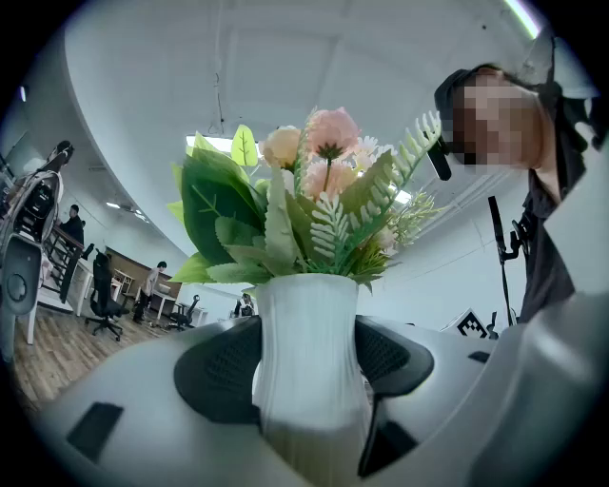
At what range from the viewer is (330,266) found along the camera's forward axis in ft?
0.280

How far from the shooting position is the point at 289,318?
0.065 metres

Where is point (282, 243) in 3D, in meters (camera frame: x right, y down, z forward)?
(-0.012, 0.000, 0.077)

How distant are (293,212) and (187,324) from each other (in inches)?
202.94

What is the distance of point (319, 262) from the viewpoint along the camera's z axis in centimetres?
8.5

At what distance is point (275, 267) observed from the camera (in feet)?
0.272

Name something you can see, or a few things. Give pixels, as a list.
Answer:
- vase (309,313)

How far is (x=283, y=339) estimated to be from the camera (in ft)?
0.206

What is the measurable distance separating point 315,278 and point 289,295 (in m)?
0.015

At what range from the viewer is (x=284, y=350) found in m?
0.061

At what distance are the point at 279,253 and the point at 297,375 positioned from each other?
6.3 centimetres

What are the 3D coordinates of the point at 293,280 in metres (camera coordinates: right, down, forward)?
(-0.006, 0.018, 0.069)

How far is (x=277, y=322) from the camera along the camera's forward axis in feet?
0.218

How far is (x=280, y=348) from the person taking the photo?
0.202 ft
